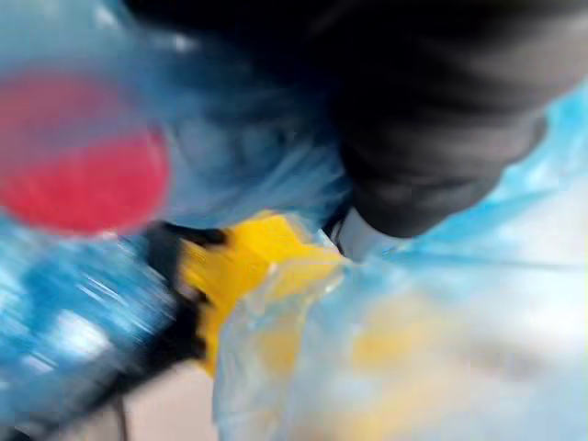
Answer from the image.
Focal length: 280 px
Input: distance from camera to pixel [446, 171] in metres? Tell me briefly.
Output: The estimated depth of pixel [446, 171] from the camera is 0.063 metres.
Input: Determine the distance from pixel [446, 171] to pixel [214, 219]. (in metres) Tell me briefly.
Output: The straight-line distance between pixel [446, 171] and pixel [214, 219] is 0.068 metres.
Input: Along the viewing direction, how far away is pixel [115, 160] in metres? Tell me briefly.
Output: In this image, the depth of pixel [115, 160] is roughly 0.091 metres.
